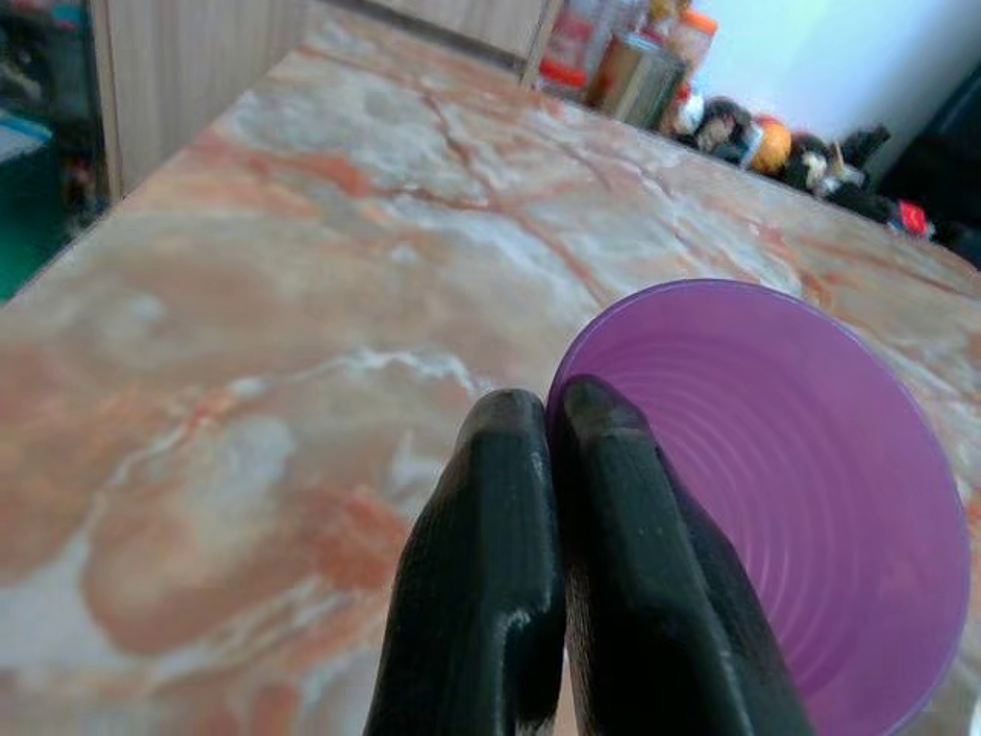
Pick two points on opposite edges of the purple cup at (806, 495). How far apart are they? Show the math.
Actual size ≈ 7.7 cm
Edge pixels: (638, 295), (949, 664)
Size in pixels = √((949 − 638)² + (664 − 295)²) = 483 px
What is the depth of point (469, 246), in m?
0.40
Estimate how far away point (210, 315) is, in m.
0.28
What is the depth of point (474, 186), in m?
0.47
